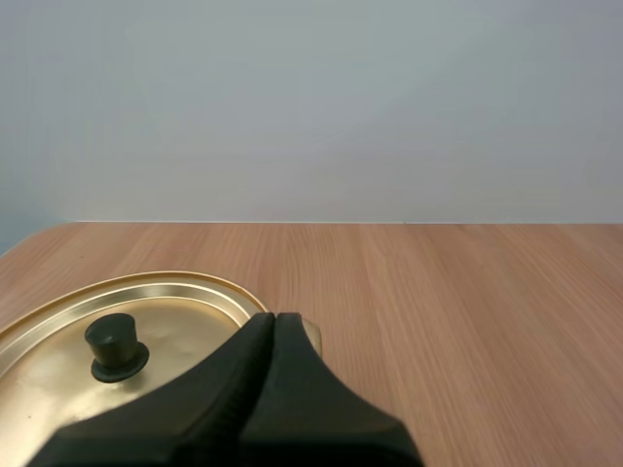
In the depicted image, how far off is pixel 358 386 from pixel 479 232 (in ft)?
0.981

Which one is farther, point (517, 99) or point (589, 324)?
point (517, 99)

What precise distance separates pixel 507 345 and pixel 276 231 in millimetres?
289

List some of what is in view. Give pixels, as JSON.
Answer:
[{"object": "gold lid", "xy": [184, 326]}]

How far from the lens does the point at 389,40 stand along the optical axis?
39.9 cm

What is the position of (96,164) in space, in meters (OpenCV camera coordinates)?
(-0.275, -0.084, 0.467)

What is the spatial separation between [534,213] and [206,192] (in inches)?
17.09

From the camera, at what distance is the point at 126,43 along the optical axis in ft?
1.298

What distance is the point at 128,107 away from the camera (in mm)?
430

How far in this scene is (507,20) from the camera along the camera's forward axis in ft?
1.283

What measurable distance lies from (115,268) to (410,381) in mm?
324

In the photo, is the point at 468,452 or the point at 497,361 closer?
the point at 468,452

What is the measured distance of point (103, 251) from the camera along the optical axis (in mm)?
440

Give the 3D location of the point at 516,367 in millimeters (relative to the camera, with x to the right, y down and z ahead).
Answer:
(155, 106, 294)

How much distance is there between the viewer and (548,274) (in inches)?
15.93

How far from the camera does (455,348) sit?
0.311m

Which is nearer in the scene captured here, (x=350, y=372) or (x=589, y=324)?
(x=350, y=372)

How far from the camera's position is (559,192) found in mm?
489
